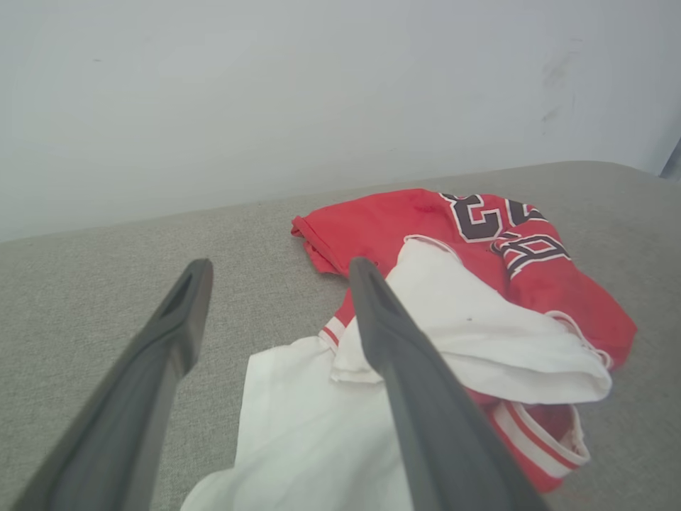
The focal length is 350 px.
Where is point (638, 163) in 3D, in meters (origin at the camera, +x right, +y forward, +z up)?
(0.793, 0.985, 0.246)

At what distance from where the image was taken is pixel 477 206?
12.28 inches

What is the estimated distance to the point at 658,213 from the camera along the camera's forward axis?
44.7 centimetres

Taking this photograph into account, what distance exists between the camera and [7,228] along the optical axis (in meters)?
0.484

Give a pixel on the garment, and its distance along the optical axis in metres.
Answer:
(479, 284), 0.235 metres

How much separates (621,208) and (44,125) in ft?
2.560

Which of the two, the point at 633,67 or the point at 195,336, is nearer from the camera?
the point at 195,336

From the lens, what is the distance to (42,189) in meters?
0.474

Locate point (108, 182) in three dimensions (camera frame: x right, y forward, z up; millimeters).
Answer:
(-375, 506, 119)

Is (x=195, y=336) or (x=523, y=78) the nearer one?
(x=195, y=336)

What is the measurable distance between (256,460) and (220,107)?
1.644 feet

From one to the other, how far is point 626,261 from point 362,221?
25.7 cm

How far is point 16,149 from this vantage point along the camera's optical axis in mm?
432

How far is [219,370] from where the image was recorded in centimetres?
21.8

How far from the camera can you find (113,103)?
0.452 meters

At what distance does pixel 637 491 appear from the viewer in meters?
0.193

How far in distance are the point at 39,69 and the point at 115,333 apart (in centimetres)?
42.4

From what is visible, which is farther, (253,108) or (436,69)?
(436,69)
